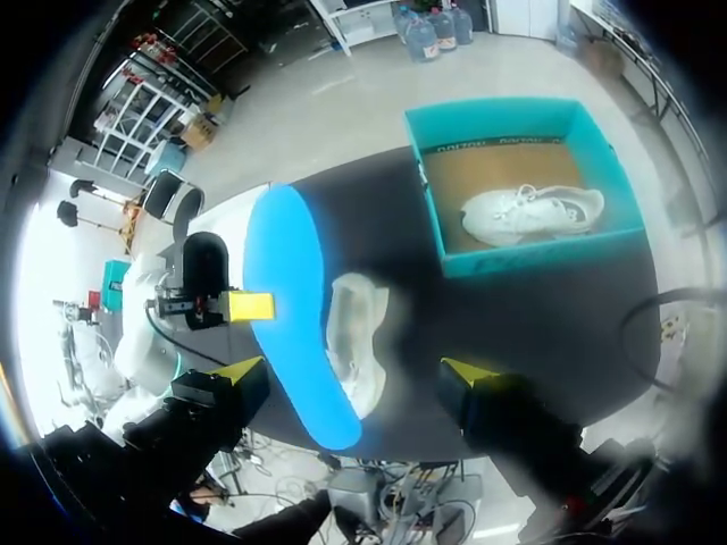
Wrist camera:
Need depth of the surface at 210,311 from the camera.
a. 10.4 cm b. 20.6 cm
b

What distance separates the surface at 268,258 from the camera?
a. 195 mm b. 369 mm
a

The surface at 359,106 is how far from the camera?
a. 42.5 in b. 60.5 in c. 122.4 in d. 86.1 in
b

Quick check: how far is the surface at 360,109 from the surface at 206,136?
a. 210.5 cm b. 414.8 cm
a

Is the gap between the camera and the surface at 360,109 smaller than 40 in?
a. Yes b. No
b

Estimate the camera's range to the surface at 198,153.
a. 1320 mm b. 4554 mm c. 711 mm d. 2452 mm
d

